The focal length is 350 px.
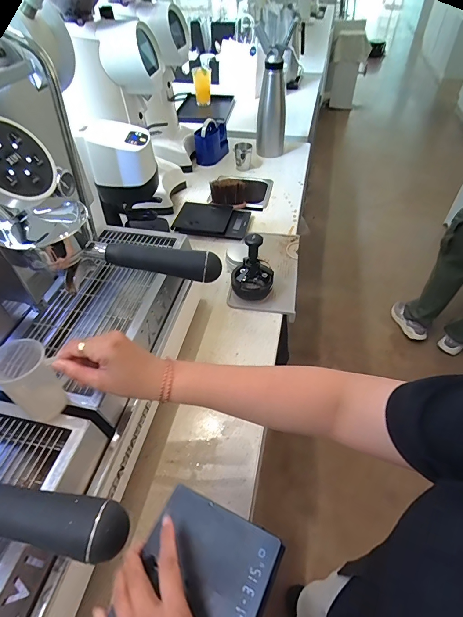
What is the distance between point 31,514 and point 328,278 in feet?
5.19

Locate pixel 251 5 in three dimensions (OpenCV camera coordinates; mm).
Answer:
(96, -1426, 1647)

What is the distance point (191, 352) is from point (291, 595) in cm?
85.2

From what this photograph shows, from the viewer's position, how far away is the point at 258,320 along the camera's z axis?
688 millimetres

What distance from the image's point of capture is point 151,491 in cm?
48.8

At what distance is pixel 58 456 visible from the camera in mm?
364

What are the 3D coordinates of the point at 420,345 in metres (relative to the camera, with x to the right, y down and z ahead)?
(0.775, 0.152, 1.437)

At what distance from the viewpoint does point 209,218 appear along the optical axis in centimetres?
86.1

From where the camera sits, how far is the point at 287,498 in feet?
3.66

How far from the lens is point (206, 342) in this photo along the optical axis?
650 mm

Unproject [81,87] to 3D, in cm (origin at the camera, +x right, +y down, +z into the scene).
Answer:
(-31.2, -46.0, 72.6)

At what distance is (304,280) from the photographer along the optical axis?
1.64 meters

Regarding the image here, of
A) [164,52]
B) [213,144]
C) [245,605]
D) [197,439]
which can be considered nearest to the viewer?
[245,605]

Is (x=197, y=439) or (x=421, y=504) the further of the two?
(x=197, y=439)

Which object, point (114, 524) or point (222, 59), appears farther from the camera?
point (222, 59)

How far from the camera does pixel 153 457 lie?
1.693 feet

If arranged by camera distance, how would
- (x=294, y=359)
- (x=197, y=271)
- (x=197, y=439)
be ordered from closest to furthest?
1. (x=197, y=271)
2. (x=197, y=439)
3. (x=294, y=359)

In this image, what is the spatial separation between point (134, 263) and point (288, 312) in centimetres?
38.6

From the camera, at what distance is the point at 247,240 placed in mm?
641

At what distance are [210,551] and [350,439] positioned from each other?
172mm

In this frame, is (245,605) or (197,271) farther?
(197,271)

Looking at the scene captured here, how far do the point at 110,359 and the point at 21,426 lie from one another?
15.1 cm

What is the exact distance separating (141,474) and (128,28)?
82.1 centimetres
